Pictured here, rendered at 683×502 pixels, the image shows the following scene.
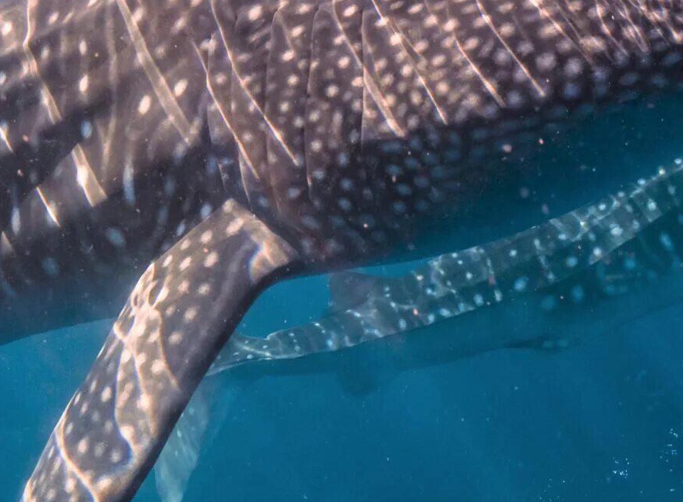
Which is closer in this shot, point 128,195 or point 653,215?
point 128,195

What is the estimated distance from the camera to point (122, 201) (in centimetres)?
409

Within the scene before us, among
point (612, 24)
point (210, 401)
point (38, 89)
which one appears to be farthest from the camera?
point (210, 401)

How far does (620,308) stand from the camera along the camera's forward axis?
1137cm

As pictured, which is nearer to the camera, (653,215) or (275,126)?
(275,126)

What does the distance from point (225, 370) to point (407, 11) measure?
7394mm

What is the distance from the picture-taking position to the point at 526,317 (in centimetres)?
1112

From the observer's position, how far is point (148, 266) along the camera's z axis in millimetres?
4211

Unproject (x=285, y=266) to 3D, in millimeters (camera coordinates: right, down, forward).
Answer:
(-239, 64, 3816)

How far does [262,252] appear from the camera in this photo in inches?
148

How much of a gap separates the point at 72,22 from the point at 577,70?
2157mm

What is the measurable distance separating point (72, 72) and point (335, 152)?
127cm

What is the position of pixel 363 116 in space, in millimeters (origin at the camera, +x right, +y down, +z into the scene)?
(70, -523, 3731)

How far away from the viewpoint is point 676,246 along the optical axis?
11015 millimetres

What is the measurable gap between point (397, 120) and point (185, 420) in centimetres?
726

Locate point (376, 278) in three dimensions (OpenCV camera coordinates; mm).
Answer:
(377, 338, 11273)

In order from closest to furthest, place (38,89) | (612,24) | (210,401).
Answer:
1. (612,24)
2. (38,89)
3. (210,401)

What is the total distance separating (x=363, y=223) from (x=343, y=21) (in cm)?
82

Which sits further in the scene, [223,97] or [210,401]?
[210,401]

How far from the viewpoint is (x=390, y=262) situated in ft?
13.9

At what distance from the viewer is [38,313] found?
186 inches

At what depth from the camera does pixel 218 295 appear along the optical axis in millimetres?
3573

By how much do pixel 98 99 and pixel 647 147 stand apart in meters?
2.27
